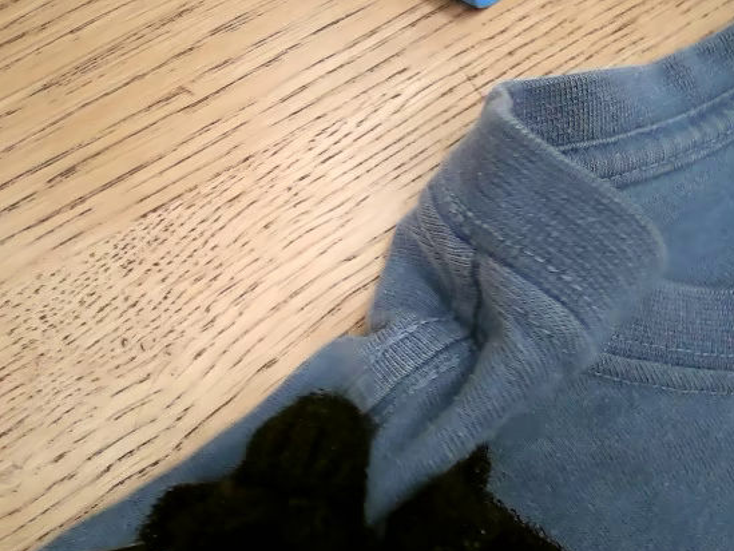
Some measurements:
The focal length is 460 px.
Operator: Can you tell if pixel (455, 3) is more than 3 inches away from the camera? Return a boolean.
Robot: True
Operator: camera to pixel (191, 405) distance pls
Use inches. Use a full sentence.
Robot: In this image, the depth of pixel (191, 405) is roughly 3.2 inches.
Operator: Report the point-to-point distance between pixel (191, 405) and pixel (326, 72). Use inches. Use a full sentence.
Robot: Pixel (191, 405) and pixel (326, 72) sit about 2.6 inches from each other.
Operator: Tell me how far into the scene pixel (118, 7) sits, measured from the camera. Use inches. Use a full sentence.
Robot: Pixel (118, 7) has a depth from the camera of 3.4 inches.
Operator: I'd like the distance from the camera to pixel (334, 206). Use inches. Use a full sentence.
Robot: In this image, the depth of pixel (334, 206) is roughly 3.4 inches.
Operator: Let me know the depth of pixel (301, 87). Use inches. Use a full sentence.
Robot: By my estimate, pixel (301, 87) is 3.5 inches from the camera.
Operator: What's the distance between pixel (118, 7) and pixel (334, 206)? Use inches. Tell me briefly.
Robot: Straight-line distance, pixel (118, 7) to pixel (334, 206): 2.2 inches.
Operator: Determine whether pixel (30, 276) is positioned at a distance of less than 4.3 inches from the camera. Return a boolean.
Robot: True
